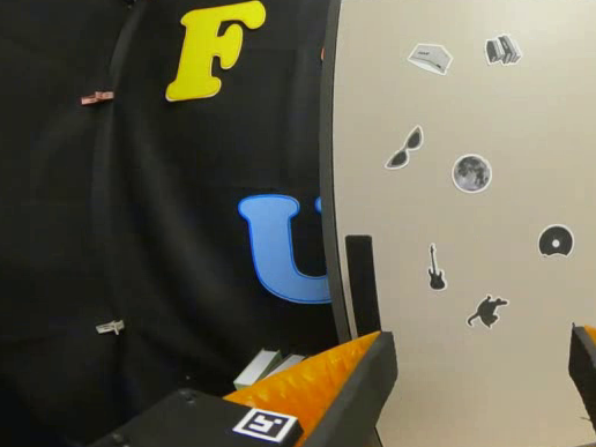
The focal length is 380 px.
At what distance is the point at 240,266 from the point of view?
93.7cm

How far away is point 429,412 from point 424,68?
0.491 metres

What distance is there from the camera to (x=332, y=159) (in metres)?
0.422

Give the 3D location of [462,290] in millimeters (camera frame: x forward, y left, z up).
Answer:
(385, -174, -89)

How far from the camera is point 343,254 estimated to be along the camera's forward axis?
1.407 ft

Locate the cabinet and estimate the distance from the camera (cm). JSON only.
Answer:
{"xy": [479, 229], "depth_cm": 36.8}

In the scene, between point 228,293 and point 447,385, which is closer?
point 447,385

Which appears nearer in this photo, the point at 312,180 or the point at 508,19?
the point at 508,19

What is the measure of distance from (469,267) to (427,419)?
0.845ft

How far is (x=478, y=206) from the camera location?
0.366 meters

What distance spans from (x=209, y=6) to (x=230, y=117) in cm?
40.1

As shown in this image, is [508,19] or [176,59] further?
[176,59]

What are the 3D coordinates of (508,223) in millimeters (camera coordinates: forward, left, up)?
(355, -220, -4)

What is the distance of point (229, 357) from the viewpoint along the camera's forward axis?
3.220ft

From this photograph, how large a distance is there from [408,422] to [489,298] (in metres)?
0.239

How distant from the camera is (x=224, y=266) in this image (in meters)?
0.950

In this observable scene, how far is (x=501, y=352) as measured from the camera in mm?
378

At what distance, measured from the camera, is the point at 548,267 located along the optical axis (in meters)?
0.344
